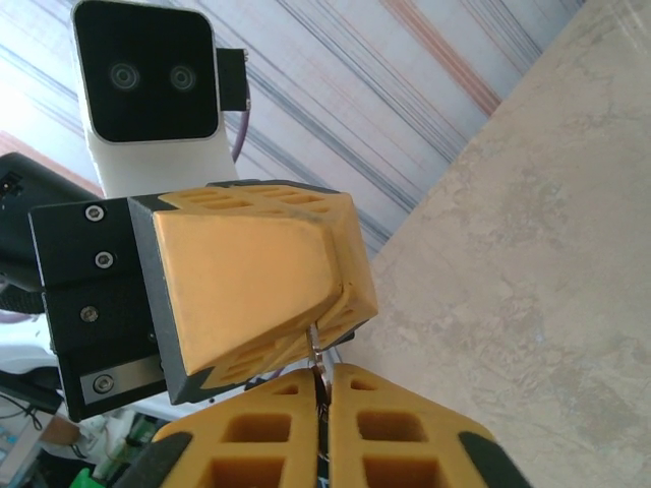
When you look at this picture and think about how far things are from the camera, which would you say is nearer, the point at <390, 408> or the point at <347, 100>?
=> point at <390, 408>
Estimate the distance between the camera and the point at <375, 163>. In cm, please. Roughly is fine. Just the number.
=> 70
farther from camera: the point at <276, 253> than the point at <534, 280>? Write 1 for yes and 0 for no.
=> 0
More than 11 centimetres between the camera and the point at <169, 281>? Write 1 for yes and 0 for no.
=> 0
What distance is the point at <133, 101> from the camera at? In cm, please. Roughly is fine. Just the number.
=> 13
